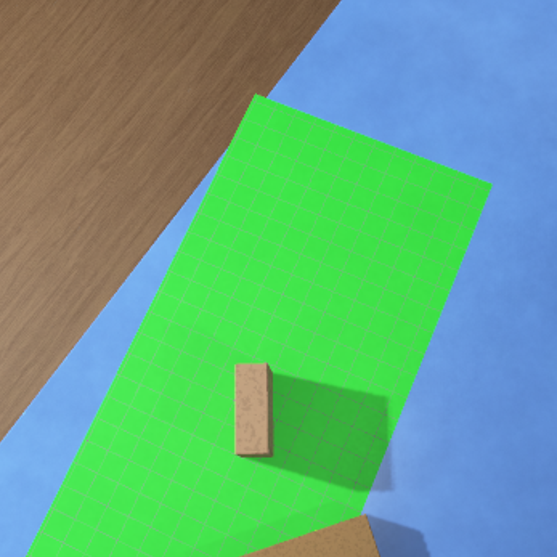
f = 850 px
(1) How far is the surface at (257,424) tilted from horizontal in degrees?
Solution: 0
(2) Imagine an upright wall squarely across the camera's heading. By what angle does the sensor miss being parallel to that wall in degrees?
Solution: 75
